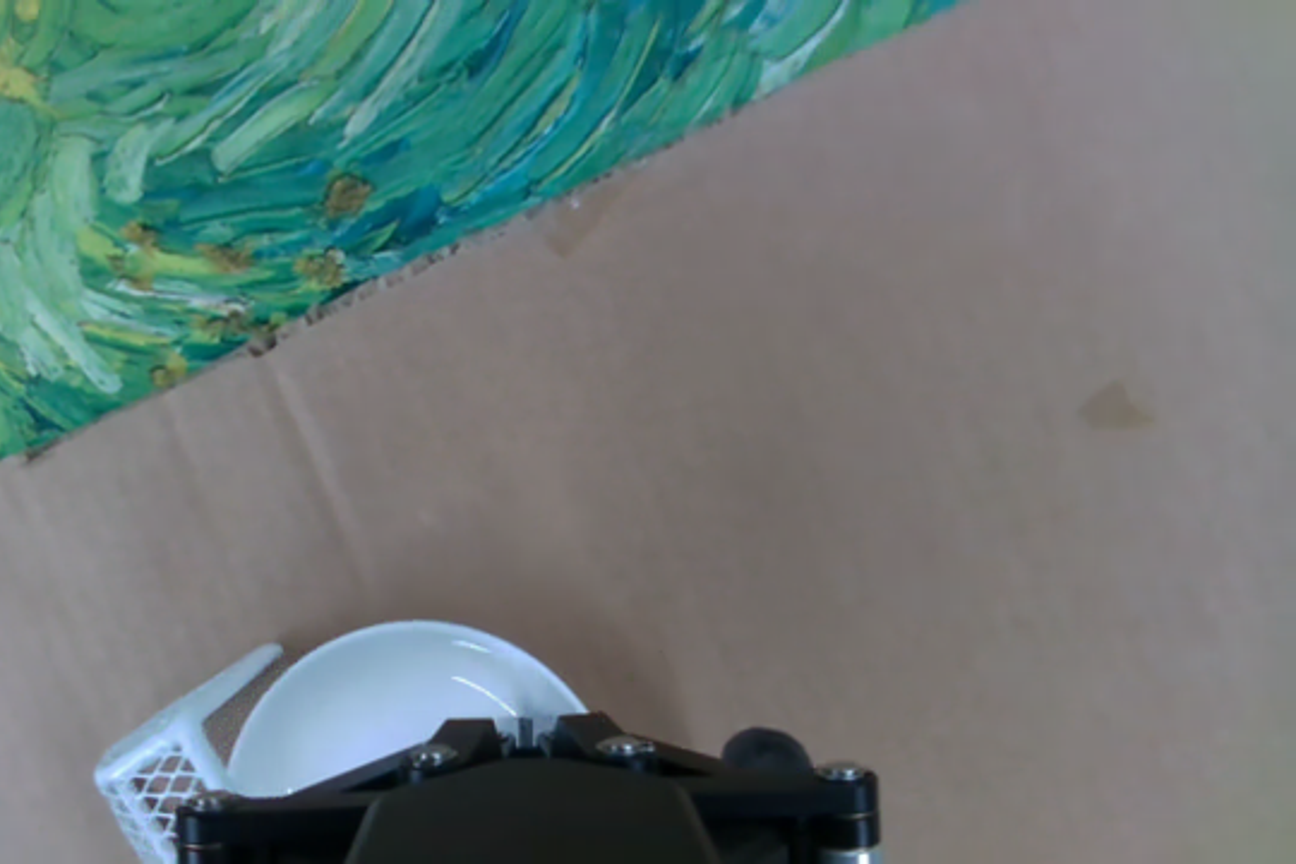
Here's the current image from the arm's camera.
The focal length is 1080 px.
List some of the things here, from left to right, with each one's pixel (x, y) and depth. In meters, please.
white plastic basket: [171, 759], 0.255 m
white bowl: [382, 690], 0.271 m

